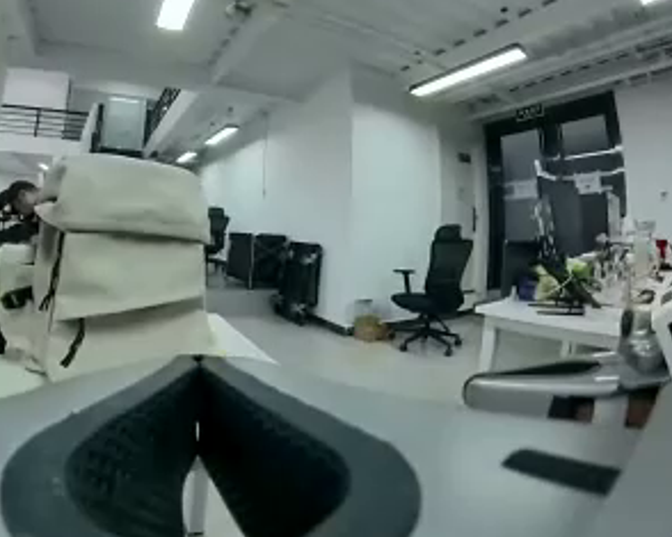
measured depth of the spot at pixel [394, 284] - 3.97 metres.
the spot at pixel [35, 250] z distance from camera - 0.40 metres.
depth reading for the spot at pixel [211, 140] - 4.68 metres.
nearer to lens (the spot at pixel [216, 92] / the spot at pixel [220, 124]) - The spot at pixel [216, 92].
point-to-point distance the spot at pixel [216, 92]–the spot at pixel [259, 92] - 0.55 metres.
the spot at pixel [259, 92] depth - 3.72 metres.
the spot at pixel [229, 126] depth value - 4.63 metres.
